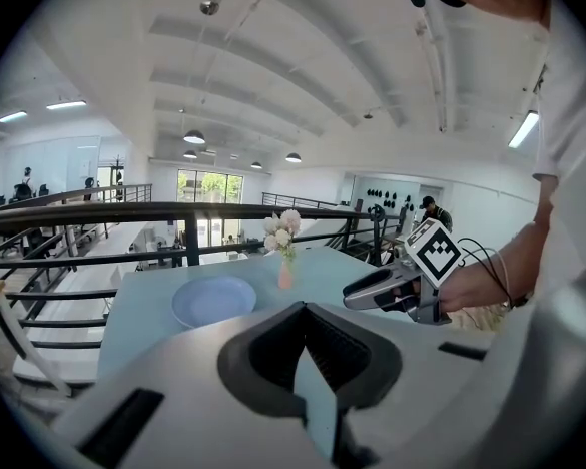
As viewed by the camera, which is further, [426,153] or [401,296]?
[426,153]

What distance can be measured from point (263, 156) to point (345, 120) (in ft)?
12.68

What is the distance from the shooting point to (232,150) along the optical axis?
223.10 inches

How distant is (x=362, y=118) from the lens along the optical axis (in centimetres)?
357.2

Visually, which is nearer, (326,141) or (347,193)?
(326,141)

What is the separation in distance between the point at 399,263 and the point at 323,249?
87.7cm

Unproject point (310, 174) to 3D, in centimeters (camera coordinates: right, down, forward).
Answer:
(65.9, -235.4, 567.5)

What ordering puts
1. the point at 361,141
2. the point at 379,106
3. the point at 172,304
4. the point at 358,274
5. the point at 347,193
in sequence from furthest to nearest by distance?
the point at 347,193, the point at 361,141, the point at 379,106, the point at 358,274, the point at 172,304

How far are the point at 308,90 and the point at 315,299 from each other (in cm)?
424.7

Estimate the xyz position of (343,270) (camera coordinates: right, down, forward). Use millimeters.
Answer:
(274, 197, 795)

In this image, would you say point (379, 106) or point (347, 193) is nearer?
point (379, 106)

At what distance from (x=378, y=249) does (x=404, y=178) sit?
4848mm

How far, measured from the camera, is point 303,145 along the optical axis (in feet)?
18.22

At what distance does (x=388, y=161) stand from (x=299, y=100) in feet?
10.09

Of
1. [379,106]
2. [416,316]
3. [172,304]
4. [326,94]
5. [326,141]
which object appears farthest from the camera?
[326,141]

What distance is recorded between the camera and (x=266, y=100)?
11.257ft

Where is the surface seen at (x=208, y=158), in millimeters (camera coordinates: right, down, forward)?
(-3607, -3184, 5592)

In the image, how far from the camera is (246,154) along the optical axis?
19.714ft

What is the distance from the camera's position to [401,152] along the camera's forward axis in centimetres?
335.1

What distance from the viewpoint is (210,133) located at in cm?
485.1

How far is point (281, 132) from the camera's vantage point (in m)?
5.06

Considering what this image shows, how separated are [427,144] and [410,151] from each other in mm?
520

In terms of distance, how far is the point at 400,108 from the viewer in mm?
2574
